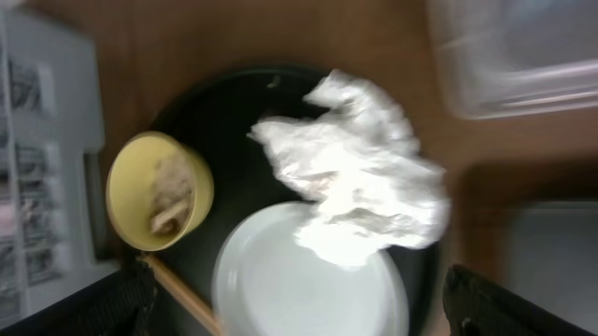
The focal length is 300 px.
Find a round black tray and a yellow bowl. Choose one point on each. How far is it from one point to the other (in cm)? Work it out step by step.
Round black tray: pixel (208, 119), depth ≈ 34.9 cm
Yellow bowl: pixel (152, 146), depth ≈ 33.8 cm
Difference in the image plane ≈ 6.7 cm
Depth difference = 34.9 − 33.8 = 1.1 cm
Distance = √(difference in the image plane² + depth difference²) = √(6.7² + 1.1²) = 6.8 cm
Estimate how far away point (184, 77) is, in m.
0.370
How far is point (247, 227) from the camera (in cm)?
30.8
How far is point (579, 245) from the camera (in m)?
0.226
